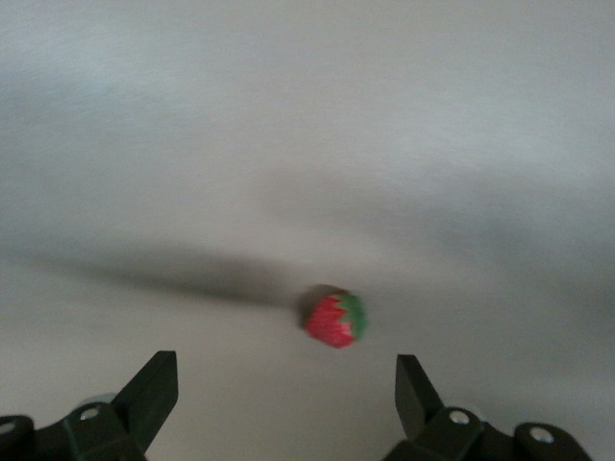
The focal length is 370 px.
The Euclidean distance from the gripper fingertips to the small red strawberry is 0.06 m.
